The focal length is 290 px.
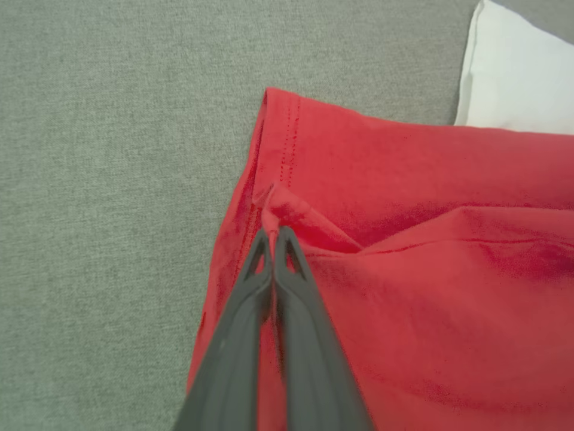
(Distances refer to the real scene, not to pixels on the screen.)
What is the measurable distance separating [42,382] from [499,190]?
240mm

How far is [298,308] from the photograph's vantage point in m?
0.071

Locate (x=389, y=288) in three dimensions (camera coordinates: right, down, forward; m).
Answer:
(0.046, 0.033, 0.130)

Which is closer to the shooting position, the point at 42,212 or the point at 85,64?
the point at 42,212

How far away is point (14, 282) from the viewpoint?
121mm

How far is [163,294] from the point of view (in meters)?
0.129

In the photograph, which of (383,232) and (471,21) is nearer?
(383,232)

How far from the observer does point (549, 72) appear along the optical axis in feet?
0.648

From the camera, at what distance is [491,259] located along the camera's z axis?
149mm

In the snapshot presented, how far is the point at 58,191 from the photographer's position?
0.132 m

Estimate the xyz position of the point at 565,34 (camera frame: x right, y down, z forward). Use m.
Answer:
(0.205, -0.133, 0.215)

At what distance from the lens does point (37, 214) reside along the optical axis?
0.422ft

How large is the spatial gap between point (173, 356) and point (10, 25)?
204mm

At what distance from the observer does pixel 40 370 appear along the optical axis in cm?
11.5

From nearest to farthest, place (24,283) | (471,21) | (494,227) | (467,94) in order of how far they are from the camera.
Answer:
(24,283)
(494,227)
(467,94)
(471,21)

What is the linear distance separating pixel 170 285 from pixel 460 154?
0.164 m

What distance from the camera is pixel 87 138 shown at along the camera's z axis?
140 mm

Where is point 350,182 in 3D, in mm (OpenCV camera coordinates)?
(33, -17, 155)

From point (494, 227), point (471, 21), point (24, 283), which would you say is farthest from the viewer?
point (471, 21)

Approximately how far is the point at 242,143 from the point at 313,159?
38mm

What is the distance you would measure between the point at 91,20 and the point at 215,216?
13.7cm

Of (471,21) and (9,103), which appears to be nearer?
(9,103)

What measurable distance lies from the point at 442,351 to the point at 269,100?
147 millimetres
